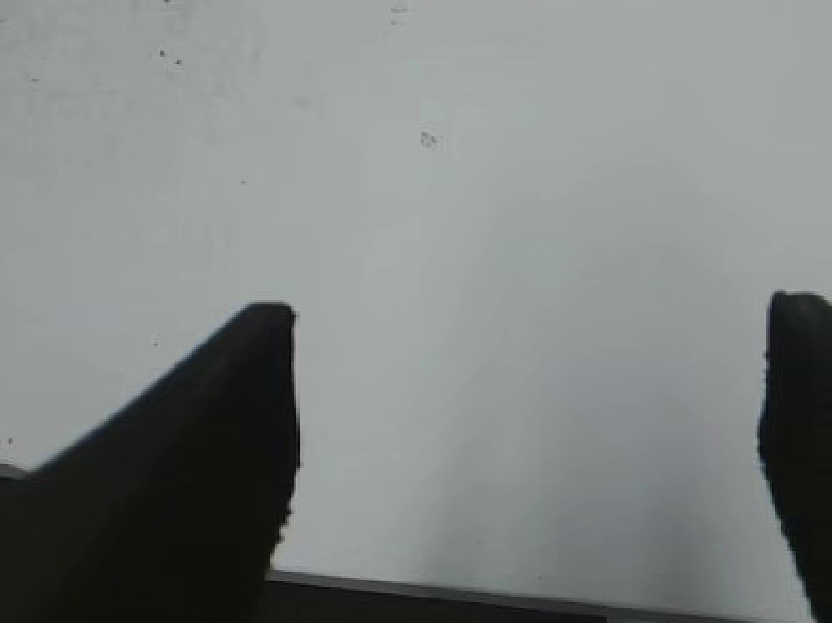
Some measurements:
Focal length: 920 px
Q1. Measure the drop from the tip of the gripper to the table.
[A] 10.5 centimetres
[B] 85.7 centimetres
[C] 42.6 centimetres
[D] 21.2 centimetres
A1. D

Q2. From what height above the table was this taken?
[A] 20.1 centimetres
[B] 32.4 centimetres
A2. B

